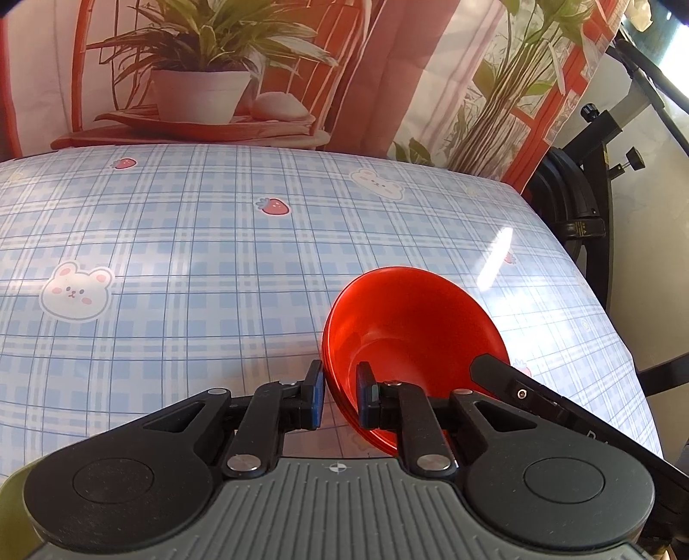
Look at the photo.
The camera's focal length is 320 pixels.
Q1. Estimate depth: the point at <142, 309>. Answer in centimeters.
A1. 19.2

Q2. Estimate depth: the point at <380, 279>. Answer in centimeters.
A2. 19.2

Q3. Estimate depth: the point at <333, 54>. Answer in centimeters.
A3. 36.7

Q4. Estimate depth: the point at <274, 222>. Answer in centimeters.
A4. 27.7

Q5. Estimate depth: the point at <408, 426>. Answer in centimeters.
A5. 7.4

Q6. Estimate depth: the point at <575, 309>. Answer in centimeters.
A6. 33.6

